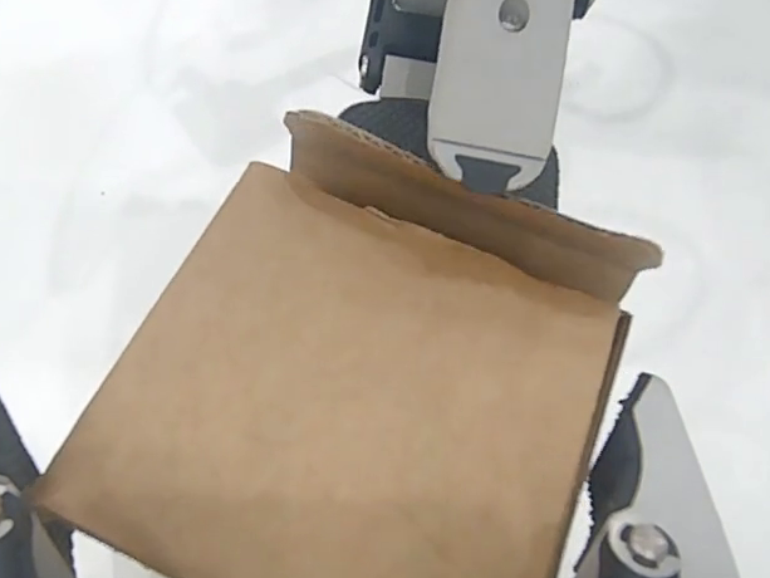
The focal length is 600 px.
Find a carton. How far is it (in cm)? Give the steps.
Pixel: (337, 430)
Edges: (143, 322), (581, 492)
Apparent size = √((581 - 143)² + (492 - 322)²) = 470 px
Real size ≈ 8.2 cm
Depth = focal length × real size / apparent size = 600 × 8.2 / 470 = 10.5 cm
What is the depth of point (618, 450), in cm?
10.5
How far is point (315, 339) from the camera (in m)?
0.11
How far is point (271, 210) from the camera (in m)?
0.12
